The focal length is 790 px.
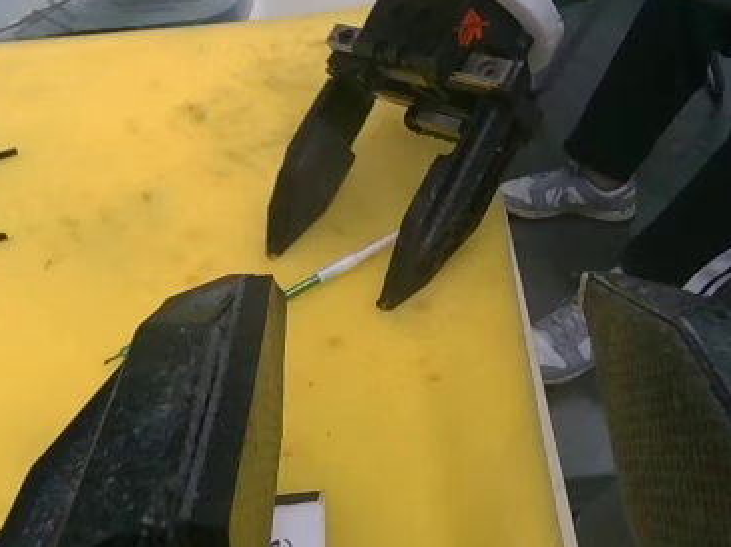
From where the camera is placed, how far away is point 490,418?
216mm

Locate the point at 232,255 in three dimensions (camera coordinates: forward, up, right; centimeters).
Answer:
(27.6, 0.6, -4.7)

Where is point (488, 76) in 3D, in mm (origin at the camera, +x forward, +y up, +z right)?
(241, 61, 38)

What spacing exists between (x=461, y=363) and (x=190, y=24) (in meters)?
0.307

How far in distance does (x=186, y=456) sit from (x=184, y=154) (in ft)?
0.931

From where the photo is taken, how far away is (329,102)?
0.284 meters

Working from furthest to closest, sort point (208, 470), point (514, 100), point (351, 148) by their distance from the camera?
1. point (351, 148)
2. point (514, 100)
3. point (208, 470)

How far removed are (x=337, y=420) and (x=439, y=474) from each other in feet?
0.106

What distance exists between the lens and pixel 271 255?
27.2cm

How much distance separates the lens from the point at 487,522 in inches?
7.63

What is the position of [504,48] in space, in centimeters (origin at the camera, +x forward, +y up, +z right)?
(25.1, 7.3, 4.5)

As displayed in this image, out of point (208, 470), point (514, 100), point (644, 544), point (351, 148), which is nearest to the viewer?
point (208, 470)

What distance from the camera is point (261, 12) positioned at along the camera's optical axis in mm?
472

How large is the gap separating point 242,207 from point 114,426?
23.6 cm

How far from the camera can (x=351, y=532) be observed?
194 millimetres

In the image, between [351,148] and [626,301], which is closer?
[626,301]

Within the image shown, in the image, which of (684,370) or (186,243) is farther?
(186,243)

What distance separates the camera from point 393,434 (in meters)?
0.215

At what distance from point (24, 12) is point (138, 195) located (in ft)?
0.702

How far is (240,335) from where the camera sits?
0.074m

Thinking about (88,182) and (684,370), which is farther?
(88,182)

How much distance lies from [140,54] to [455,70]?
228 mm

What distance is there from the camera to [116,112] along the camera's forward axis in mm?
364
